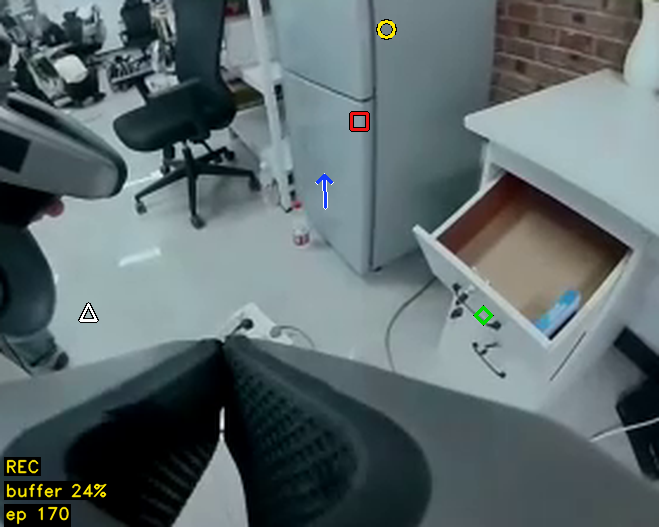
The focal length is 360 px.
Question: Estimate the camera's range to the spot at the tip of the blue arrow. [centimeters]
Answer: ~132.7 centimetres.

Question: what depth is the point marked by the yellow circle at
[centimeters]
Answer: ~82.1 centimetres.

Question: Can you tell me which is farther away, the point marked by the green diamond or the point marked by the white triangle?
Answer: The point marked by the white triangle.

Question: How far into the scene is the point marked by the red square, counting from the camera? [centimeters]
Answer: ~98.1 centimetres.

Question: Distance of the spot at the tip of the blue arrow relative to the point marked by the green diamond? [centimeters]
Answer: ~82.2 centimetres.

